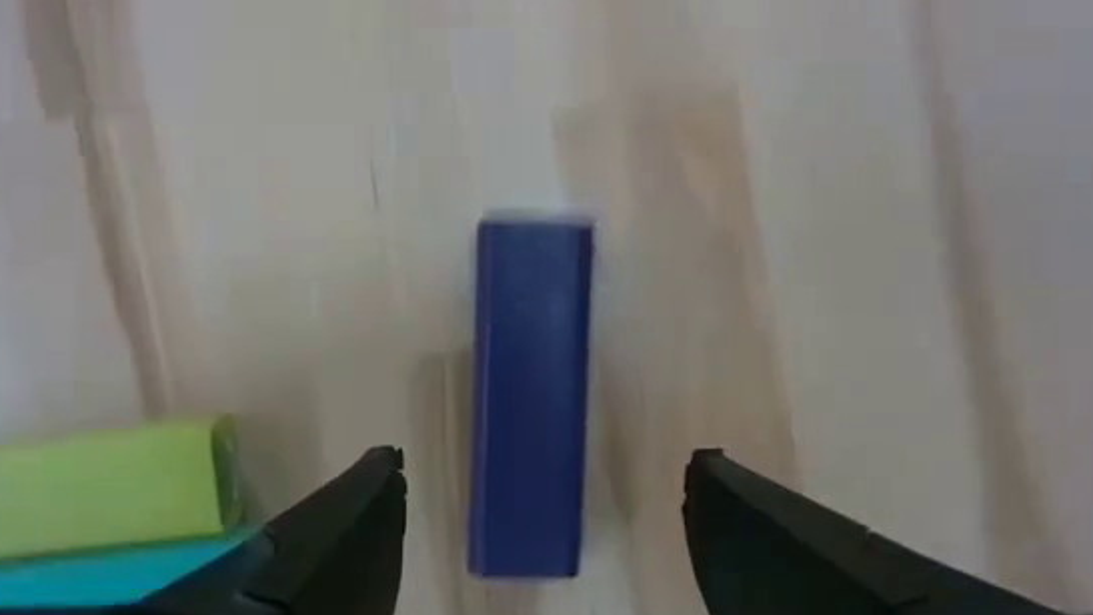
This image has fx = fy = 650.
To fit around the purple block at pixel (531, 397), the fingers should spread 0.9 inches.
The camera's distance to the cyan block at pixel (63, 579) comes out to 5.2 inches.
The real-world length of the purple block at pixel (531, 397) comes to approximately 2.9 inches.
The image puts the purple block at pixel (531, 397) at a depth of 5.2 inches.
